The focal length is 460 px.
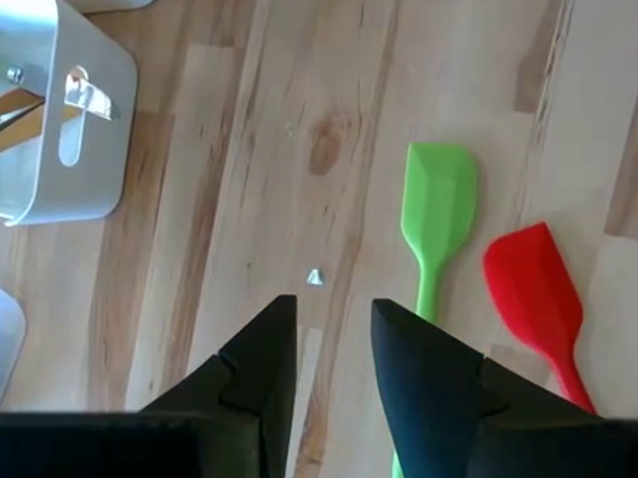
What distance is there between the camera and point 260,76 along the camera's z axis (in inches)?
11.64

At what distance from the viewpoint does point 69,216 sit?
0.285m

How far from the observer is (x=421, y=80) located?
0.885ft

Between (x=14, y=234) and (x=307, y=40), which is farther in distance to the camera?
(x=14, y=234)

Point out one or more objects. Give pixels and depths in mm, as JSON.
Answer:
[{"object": "green spatula", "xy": [434, 216], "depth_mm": 262}, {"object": "red spatula", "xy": [537, 303], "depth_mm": 249}]

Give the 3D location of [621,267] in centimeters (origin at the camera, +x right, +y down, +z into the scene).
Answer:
(15.3, 1.5, 24.4)

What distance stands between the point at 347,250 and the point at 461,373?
212 mm

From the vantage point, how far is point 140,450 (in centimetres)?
3.4

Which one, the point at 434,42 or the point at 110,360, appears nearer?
the point at 434,42

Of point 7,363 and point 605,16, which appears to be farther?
point 7,363

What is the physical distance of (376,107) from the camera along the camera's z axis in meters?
0.277

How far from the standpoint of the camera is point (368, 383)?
278 mm

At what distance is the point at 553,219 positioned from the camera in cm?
25.2

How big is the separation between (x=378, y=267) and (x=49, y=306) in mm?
255

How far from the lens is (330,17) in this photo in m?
0.284

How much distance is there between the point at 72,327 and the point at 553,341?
32.1 cm

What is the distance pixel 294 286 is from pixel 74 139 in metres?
0.165

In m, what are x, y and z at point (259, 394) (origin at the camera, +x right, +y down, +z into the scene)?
(-0.008, 0.021, 0.063)
